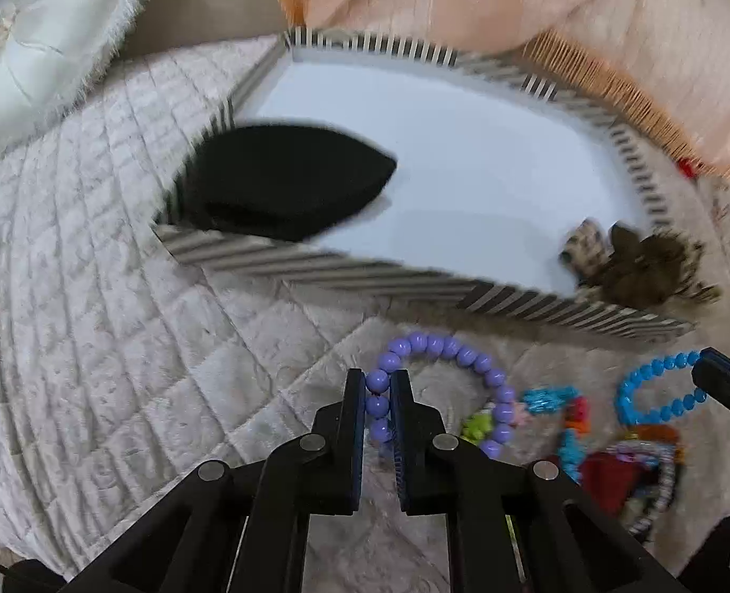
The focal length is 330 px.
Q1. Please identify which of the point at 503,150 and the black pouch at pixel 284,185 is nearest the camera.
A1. The black pouch at pixel 284,185.

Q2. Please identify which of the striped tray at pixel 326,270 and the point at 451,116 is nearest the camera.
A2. The striped tray at pixel 326,270.

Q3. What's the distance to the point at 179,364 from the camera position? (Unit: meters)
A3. Around 0.133 m.

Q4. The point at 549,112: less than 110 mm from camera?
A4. nope

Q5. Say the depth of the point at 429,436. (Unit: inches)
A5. I'd estimate 3.2 in.

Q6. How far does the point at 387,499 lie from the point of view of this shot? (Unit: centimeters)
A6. It's about 11.8 cm away.

